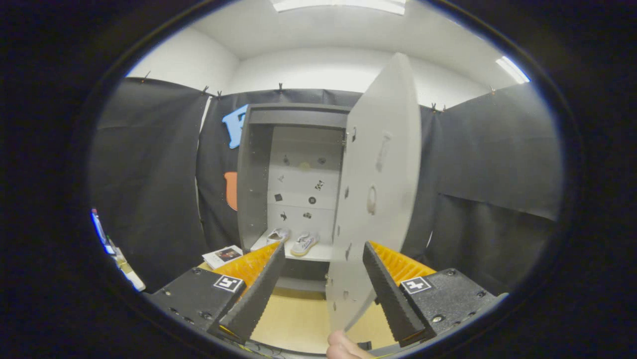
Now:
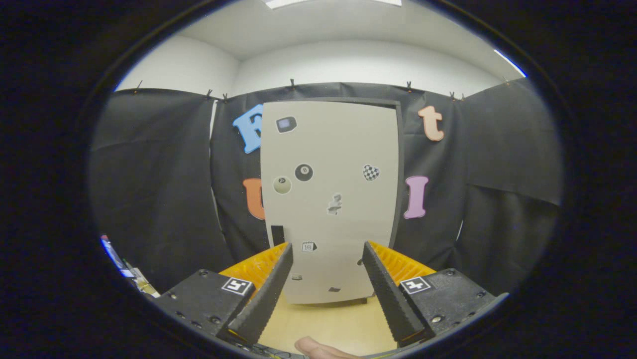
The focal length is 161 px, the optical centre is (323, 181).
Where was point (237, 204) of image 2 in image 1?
[217, 195]
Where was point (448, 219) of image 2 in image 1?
[422, 227]
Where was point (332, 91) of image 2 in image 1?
[314, 97]
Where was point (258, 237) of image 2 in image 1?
[231, 227]
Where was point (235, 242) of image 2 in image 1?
[211, 230]
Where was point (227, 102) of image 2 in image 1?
[220, 100]
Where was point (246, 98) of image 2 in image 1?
[237, 97]
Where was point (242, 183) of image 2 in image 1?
[223, 175]
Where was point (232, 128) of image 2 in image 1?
[221, 124]
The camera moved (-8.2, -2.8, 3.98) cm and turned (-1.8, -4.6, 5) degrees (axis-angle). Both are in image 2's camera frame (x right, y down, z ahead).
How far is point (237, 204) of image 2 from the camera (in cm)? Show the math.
Same point in image 1: (217, 195)
Lens distortion: too large to triangulate
Depth by eye ≈ 100.2 cm
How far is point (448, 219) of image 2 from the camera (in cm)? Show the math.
Same point in image 1: (422, 227)
Lens distortion: too large to triangulate
Depth by eye ≈ 84.0 cm
